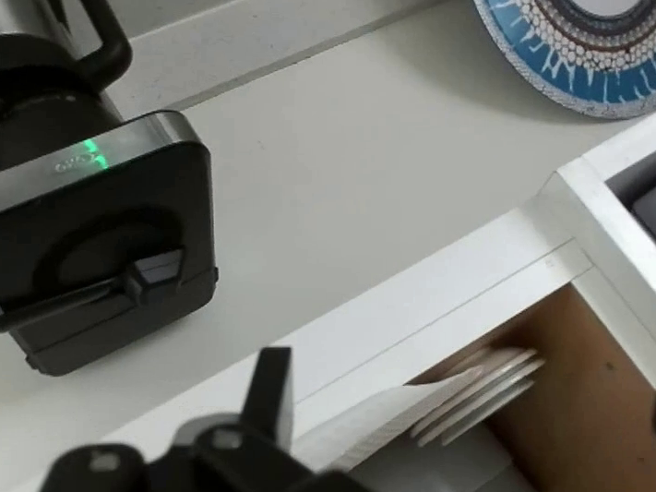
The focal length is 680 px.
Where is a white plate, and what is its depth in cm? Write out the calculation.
Pixel: (519, 372)
Endpoints: (417, 442), (538, 359)
Size in pixels = √((538 - 417)² + (442 - 359)²) = 147 px
Physical size ≈ 8.3 cm
Depth = focal length × physical size / size in pixels = 680 × 8.3 / 147 = 38.4 cm
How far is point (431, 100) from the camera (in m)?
0.83
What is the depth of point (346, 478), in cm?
9.7
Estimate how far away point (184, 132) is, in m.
0.45
